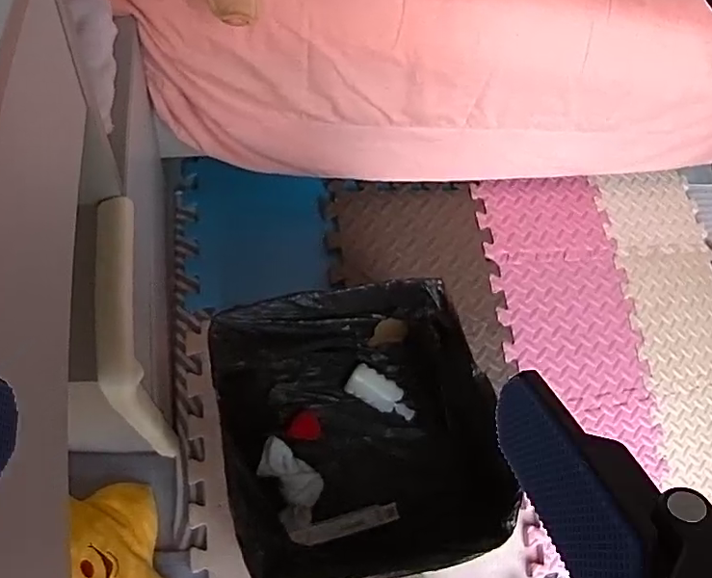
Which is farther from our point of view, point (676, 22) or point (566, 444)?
point (676, 22)

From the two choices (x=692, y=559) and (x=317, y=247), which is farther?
(x=317, y=247)

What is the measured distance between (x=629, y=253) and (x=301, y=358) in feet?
2.35

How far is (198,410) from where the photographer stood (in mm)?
897

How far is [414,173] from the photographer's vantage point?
1051 millimetres

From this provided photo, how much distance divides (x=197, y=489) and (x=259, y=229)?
0.46 meters

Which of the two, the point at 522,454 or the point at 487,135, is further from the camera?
the point at 487,135

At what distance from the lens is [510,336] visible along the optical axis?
40.03 inches

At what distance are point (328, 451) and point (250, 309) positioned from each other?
26.9cm

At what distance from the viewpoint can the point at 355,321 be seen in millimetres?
833

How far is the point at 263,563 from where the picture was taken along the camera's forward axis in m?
0.63

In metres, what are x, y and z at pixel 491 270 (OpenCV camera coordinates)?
(0.248, -0.031, 1.064)

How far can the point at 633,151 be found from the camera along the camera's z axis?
108.8 cm

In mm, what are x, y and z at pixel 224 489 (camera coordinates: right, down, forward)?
(-191, 310, 855)

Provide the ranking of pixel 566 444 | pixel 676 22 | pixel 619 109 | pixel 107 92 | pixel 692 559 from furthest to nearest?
pixel 619 109 > pixel 676 22 > pixel 107 92 > pixel 566 444 > pixel 692 559

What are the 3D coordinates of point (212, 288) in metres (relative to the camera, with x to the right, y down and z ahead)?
(-0.240, 0.000, 0.981)

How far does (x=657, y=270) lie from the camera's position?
3.703 feet

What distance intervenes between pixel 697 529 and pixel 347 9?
0.76 metres

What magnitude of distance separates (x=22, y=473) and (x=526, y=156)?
99.7 cm

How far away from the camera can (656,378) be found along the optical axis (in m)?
1.03

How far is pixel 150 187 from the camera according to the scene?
31.19 inches

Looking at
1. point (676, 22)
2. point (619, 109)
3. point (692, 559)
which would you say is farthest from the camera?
point (619, 109)

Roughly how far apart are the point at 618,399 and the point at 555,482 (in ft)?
3.37
